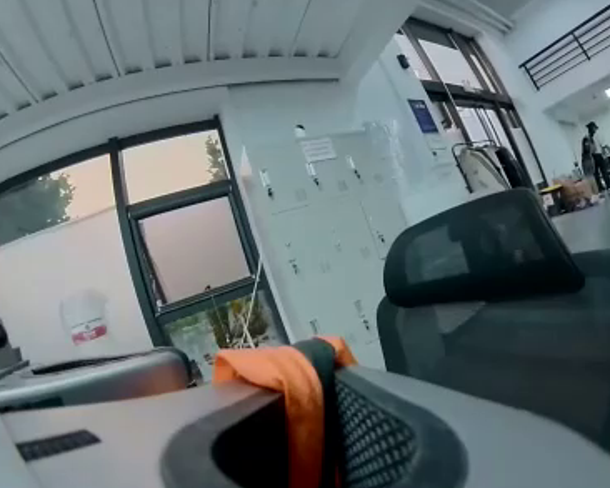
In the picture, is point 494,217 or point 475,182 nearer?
point 494,217

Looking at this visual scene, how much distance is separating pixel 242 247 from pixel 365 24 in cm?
222.1

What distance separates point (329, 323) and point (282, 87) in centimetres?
206.0

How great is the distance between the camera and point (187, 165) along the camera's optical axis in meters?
2.100

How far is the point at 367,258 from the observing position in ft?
5.046

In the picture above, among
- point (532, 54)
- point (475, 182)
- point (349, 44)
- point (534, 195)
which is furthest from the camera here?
point (532, 54)

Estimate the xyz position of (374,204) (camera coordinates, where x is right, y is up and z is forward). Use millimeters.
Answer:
(454, 266, 1615)

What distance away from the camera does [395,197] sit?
5.506 feet

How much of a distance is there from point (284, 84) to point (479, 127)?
3.267 m

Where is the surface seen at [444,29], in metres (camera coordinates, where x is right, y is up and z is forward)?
(2.697, 4.360, 3.693)

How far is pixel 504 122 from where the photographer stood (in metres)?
3.591

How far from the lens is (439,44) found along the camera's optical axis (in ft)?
11.520

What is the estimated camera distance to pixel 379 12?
154.3cm

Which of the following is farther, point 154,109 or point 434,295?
point 154,109

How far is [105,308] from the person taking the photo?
4.294 ft

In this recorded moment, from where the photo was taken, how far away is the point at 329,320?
1.410 meters

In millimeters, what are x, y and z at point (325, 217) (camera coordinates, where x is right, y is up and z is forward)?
(123, 160, 1504)

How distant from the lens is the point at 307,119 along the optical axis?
212.3cm

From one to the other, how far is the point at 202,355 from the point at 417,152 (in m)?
2.774

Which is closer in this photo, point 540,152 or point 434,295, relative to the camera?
point 434,295

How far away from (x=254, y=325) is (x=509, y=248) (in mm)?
2039

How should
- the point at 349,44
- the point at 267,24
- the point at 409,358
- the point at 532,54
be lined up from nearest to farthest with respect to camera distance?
the point at 409,358
the point at 267,24
the point at 349,44
the point at 532,54

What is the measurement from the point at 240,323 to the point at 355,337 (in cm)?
101.8
